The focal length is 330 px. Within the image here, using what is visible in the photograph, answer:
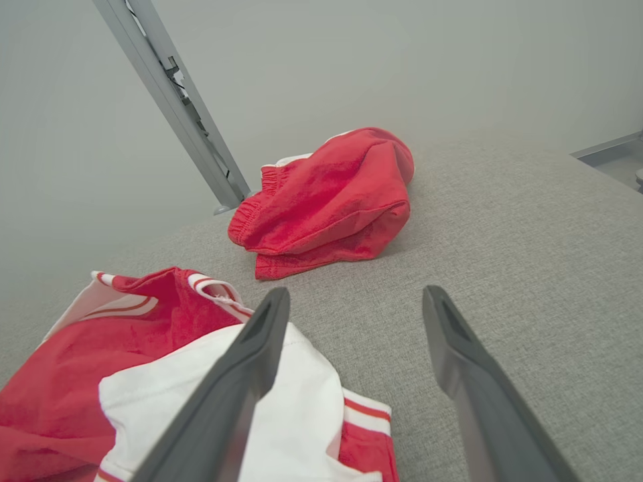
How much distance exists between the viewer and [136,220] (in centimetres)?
67.5

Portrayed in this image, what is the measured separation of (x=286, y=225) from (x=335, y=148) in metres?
0.072

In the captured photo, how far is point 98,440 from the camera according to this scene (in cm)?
17.5

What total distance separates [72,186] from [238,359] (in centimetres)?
69.7

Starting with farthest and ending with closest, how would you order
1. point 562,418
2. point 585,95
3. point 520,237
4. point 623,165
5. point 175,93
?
point 623,165 → point 585,95 → point 175,93 → point 520,237 → point 562,418

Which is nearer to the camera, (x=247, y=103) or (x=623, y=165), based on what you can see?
(x=247, y=103)

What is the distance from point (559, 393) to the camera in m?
0.145

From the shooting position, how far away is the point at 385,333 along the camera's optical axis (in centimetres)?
19.4

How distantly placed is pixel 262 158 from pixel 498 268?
53.1 centimetres

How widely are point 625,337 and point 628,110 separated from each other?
33.38 inches

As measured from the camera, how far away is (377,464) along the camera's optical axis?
0.143 metres

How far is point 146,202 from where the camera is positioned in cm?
65.6

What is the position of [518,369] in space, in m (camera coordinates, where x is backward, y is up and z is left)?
(-0.158, -0.065, -0.099)

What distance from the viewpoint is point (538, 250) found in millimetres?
208

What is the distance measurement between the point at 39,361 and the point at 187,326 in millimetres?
87

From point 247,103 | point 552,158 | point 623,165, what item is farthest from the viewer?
point 623,165

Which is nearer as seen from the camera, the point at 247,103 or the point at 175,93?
the point at 175,93

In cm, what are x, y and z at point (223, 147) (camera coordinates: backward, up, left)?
(-61.9, 17.0, 17.7)

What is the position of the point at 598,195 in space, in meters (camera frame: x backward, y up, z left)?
(-0.235, 0.035, -0.214)

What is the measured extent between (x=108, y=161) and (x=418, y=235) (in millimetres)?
581

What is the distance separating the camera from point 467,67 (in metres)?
0.590

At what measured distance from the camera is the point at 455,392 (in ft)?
0.247

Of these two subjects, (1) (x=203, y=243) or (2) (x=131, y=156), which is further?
(2) (x=131, y=156)
